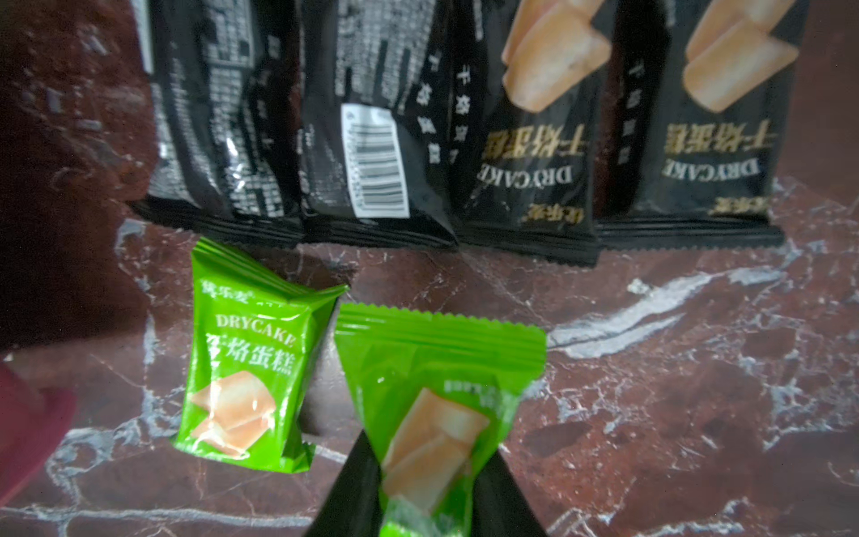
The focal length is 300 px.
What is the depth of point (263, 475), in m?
0.135
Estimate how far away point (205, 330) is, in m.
0.102
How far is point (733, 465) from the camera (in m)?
0.137
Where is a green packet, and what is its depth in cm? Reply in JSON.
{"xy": [261, 319], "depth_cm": 10.2}
